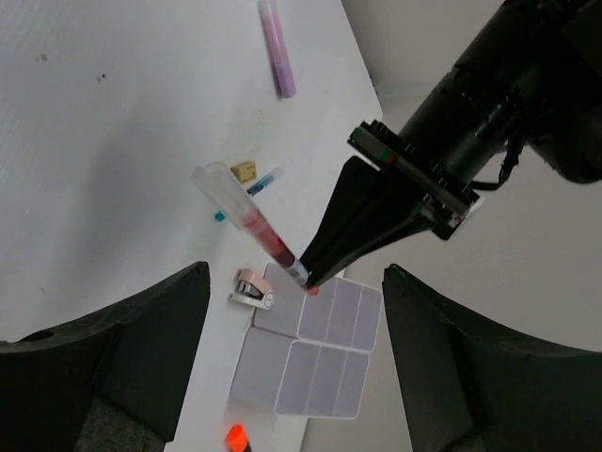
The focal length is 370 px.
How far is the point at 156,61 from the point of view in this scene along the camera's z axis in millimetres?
323

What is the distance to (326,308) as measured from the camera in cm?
51.9

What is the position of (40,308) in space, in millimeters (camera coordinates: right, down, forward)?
(-194, 61, 264)

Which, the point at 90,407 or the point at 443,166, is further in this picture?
the point at 443,166

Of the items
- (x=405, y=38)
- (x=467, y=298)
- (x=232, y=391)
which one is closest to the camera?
(x=232, y=391)

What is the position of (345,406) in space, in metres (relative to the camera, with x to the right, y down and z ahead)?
(0.055, 0.276, 0.553)

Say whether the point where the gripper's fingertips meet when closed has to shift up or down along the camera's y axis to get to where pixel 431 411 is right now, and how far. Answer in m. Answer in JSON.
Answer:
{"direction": "down", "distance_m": 0.027}

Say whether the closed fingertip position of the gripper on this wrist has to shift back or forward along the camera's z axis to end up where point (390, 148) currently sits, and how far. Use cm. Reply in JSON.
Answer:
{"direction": "forward", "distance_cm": 6.1}

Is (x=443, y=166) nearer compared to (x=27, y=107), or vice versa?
(x=443, y=166)

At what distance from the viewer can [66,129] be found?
0.866ft

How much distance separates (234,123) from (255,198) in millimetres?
100

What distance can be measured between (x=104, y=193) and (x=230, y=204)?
0.699 feet

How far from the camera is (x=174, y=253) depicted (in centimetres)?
37.1

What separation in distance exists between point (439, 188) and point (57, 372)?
185mm

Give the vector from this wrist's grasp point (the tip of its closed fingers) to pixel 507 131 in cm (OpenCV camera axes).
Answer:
(12.4, -7.4, 6.9)

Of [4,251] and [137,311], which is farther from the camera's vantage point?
[4,251]

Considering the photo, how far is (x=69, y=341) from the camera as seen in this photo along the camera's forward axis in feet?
0.235

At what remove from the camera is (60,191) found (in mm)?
266

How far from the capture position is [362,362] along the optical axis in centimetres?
56.5

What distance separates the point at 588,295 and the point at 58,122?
29.73 inches

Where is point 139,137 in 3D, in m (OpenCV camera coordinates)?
(-0.147, -0.074, 0.318)

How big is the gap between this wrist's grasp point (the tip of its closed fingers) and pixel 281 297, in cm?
36.2

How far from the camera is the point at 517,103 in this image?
0.209 meters

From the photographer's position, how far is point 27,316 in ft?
0.843

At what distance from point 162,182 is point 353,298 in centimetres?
33.3

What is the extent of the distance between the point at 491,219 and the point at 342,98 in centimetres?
37.0

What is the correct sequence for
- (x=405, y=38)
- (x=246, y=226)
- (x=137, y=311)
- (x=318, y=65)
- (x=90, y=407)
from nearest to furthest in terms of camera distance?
(x=90, y=407), (x=137, y=311), (x=246, y=226), (x=318, y=65), (x=405, y=38)
